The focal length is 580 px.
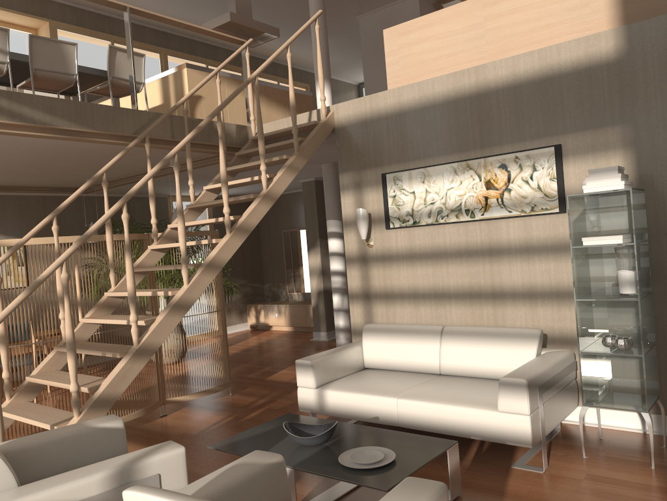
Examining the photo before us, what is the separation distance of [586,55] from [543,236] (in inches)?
50.2

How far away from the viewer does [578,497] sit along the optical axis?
9.89 feet

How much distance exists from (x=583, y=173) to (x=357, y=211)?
186cm

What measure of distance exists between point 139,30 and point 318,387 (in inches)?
281

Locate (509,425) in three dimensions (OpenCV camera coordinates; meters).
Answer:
(1.01, 1.00, 3.31)

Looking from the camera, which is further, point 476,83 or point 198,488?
point 476,83

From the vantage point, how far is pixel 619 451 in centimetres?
357

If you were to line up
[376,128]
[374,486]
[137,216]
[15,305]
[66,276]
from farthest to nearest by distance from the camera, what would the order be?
[137,216]
[376,128]
[66,276]
[15,305]
[374,486]

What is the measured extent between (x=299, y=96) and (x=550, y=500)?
6438mm

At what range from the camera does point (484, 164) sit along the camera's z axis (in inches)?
176

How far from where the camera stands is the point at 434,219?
15.6ft

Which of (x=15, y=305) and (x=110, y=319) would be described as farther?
(x=110, y=319)

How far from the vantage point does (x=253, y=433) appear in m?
3.55

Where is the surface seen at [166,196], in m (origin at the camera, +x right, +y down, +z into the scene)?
(-2.67, -0.87, 9.22)

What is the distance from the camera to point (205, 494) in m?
2.04

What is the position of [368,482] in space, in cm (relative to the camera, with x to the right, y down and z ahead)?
(17, 108, 269)

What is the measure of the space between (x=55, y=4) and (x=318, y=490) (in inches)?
302

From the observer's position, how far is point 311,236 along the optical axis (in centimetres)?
861

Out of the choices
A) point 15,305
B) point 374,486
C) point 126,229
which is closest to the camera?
point 374,486

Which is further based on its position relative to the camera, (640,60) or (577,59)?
(577,59)

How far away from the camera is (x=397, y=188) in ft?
16.3

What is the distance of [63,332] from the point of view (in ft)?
13.9

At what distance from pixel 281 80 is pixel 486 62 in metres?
7.44
